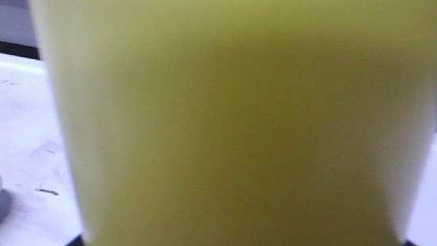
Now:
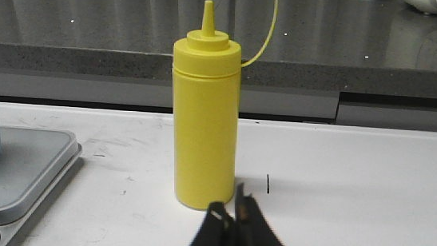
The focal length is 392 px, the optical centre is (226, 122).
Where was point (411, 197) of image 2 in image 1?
out of view
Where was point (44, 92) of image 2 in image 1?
[2, 34]
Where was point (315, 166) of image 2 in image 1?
out of view
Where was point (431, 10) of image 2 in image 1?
out of view
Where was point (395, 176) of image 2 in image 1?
out of view
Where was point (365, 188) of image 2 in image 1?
out of view
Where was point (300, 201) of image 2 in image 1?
out of view
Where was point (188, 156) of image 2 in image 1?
out of view
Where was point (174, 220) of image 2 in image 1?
out of view
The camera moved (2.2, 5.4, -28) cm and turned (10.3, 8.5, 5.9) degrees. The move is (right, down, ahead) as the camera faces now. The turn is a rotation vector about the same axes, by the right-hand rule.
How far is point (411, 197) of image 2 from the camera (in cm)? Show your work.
Match in image 1: out of view, so can't triangulate
Estimated depth ≈ 44.0 cm
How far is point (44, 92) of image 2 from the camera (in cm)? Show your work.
Match in image 1: (2, 34)
Lens distortion: small
Corrected for the turn = (2, 34) rotated by (-10.3, -8.5, -5.9) degrees = (-82, 129)
Shift in x = -82 - 44 = -126 px
Pixels from centre = -82 - 226 = -308 px
Depth = (focal length × move right - pixels from centre × move ahead) / shift = (392 × 2.2 - (-308) × (-28)) / (-126) = (862.4 - 8624) / (-126) = -7761.6 / (-126) = 61.6 cm
